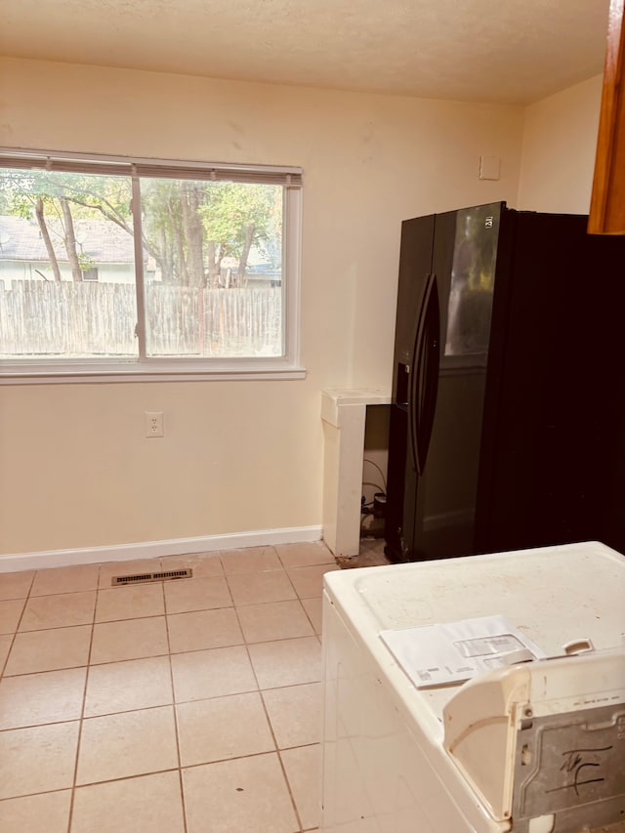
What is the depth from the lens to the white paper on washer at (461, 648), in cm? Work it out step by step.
Edges: (398, 665), (537, 646)
True size parallel to the image plane ≈ 24.0 cm
Size in pixels = √((537 - 398)² + (665 - 646)²) = 140 px
Focal length ≈ 600 px
Distance = focal length · true size / size in pixels = 600 · 24.0 / 140 = 102.9 cm
